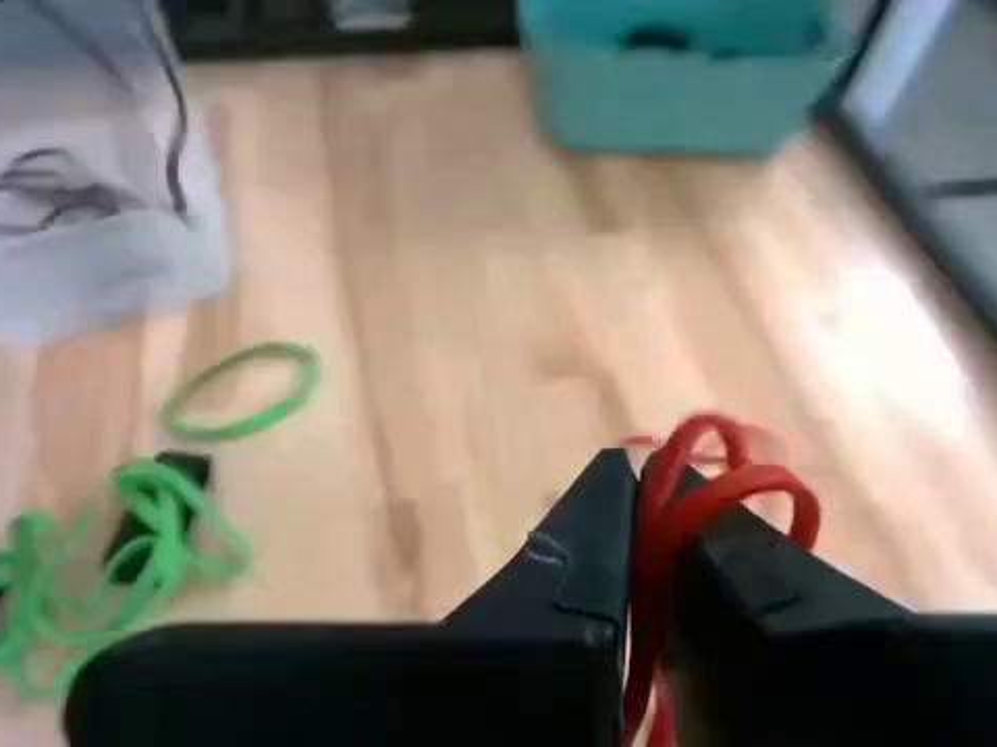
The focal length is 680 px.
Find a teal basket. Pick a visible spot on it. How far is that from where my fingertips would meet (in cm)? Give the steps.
Where the fingertips would meet: at (648, 482), depth ≈ 10.9 cm
Teal basket: at (713, 96), depth ≈ 41.5 cm
Forward = object depth − fingertip depth = 41.5 − 10.9 = 30.6 cm
Right of the fingertips ≈ 7.0 cm
Down from the fingertips ≈ -18.5 cm
Straight-line distance = √(forward² + right² + down²) = √(30.6² + 7.0² + (-18.5)²) = 36.4 cm
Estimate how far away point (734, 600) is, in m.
0.064
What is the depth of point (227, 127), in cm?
42.1
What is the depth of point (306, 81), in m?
0.458
